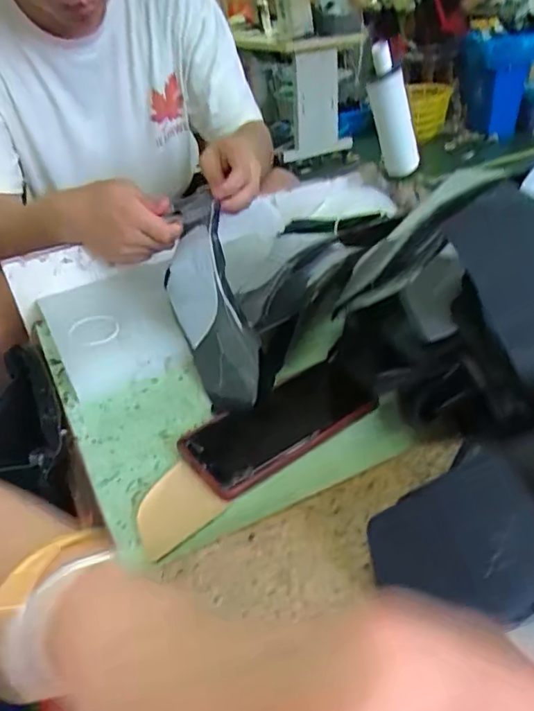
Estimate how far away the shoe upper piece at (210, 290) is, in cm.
53.9
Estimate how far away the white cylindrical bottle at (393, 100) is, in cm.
74.3
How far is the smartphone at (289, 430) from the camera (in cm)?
45.1
